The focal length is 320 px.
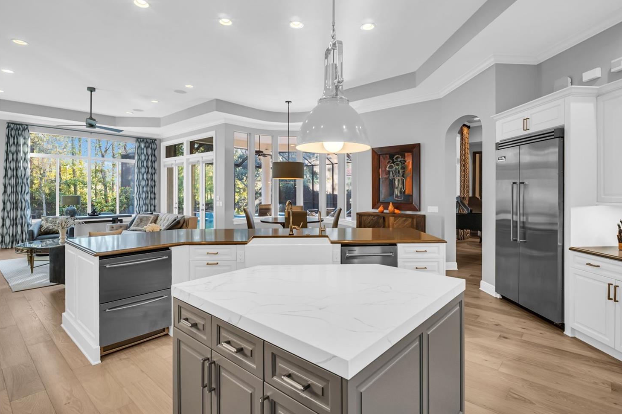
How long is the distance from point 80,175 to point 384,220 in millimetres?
7660

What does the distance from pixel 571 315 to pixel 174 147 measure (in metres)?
8.99

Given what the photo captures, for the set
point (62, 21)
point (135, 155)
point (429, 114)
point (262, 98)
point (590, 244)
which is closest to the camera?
point (590, 244)

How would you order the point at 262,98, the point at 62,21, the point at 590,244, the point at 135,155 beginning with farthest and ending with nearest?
the point at 135,155 → the point at 262,98 → the point at 62,21 → the point at 590,244

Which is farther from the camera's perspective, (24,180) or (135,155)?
(135,155)

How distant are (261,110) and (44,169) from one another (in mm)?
5391

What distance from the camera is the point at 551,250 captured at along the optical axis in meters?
2.98

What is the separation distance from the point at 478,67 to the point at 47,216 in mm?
8931

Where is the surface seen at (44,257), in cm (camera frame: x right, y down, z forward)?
(-518, 98, 643)

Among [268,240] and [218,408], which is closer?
[218,408]

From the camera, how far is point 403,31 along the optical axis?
361 cm

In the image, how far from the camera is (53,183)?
7.86m

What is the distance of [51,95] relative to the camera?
20.3 ft

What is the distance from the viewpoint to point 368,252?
2.98 m

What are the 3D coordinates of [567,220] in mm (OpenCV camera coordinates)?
(2359, 120, 2846)

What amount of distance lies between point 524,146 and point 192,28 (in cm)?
386

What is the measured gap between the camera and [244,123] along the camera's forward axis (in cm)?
725

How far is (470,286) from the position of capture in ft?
14.3

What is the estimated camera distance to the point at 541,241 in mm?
3094

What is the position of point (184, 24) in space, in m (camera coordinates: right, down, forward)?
(-1.39, -2.02, 3.52)

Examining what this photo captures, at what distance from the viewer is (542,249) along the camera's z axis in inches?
121

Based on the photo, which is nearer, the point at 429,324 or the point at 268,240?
the point at 429,324

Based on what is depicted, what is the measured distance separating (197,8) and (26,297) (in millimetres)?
4000
